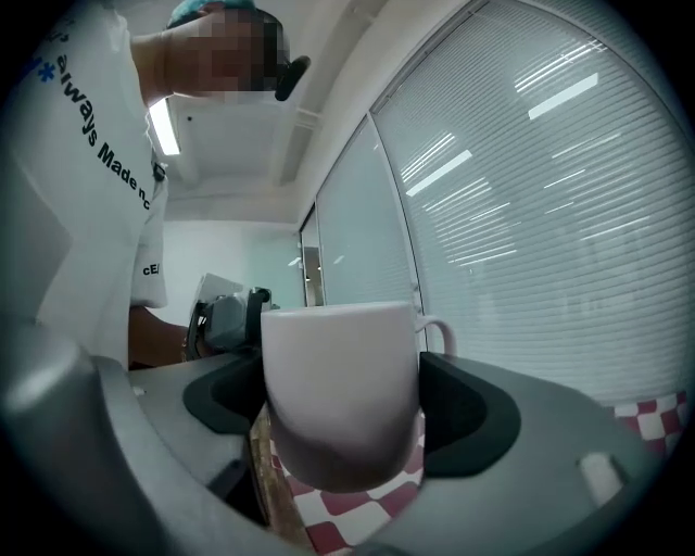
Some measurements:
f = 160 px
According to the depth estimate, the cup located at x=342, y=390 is 0.06 meters from the camera.
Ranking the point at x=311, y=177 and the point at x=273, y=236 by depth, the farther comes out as the point at x=273, y=236.
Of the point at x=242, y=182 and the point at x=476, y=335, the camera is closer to the point at x=476, y=335.
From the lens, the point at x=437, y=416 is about 0.05 meters away.
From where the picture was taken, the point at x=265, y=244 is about 2.30 meters away.
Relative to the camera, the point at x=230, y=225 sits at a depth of 2.10 meters.
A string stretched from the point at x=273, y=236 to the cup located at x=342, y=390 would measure 2.66 meters.
